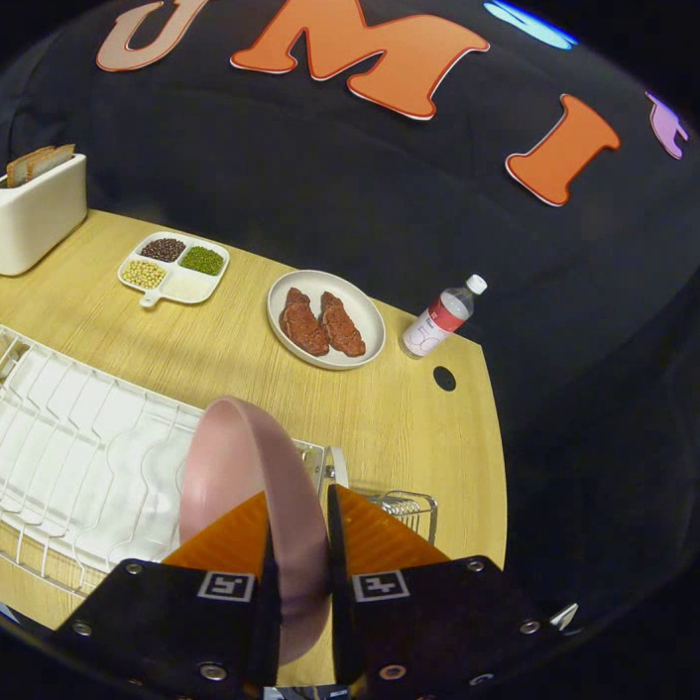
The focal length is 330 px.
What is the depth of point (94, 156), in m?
0.454
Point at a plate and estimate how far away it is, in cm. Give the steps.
Position in the image: (315, 282)
Edge pixels: (268, 292), (381, 348)
Size in the image = sqrt((381 - 268)^2 + (348 - 292)^2) = 126 px
Real size: about 19.9 cm
Distance from the camera = focal length * real size / size in the image = 330 * 19.9 / 126 = 52.1 cm
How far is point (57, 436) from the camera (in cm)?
26.1
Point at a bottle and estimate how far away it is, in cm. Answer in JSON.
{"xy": [438, 321], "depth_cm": 45.2}
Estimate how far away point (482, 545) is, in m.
0.348
